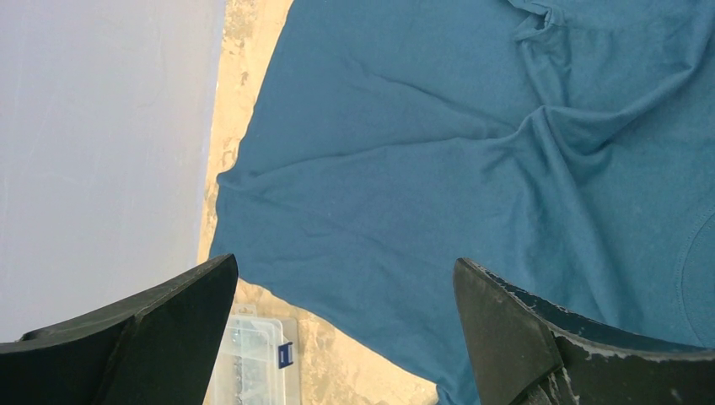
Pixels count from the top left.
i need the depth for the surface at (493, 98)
Around 35.7 centimetres.

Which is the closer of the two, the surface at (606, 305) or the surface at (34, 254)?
The surface at (606, 305).

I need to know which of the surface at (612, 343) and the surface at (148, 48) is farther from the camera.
The surface at (148, 48).

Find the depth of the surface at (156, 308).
Around 9.0 centimetres.

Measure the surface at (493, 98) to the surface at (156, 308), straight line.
Around 34.7 centimetres.

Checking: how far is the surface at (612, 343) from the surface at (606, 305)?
Around 26.2 centimetres.

